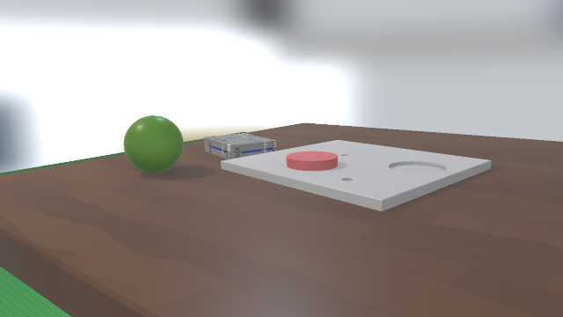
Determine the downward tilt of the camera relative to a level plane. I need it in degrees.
11
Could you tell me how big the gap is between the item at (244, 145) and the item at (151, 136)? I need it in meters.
0.056
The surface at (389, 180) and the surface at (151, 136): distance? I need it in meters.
0.216
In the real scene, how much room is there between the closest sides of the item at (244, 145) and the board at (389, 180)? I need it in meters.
0.007
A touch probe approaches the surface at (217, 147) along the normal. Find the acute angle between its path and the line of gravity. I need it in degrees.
90
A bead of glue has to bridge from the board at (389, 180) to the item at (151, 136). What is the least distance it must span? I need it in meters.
0.039
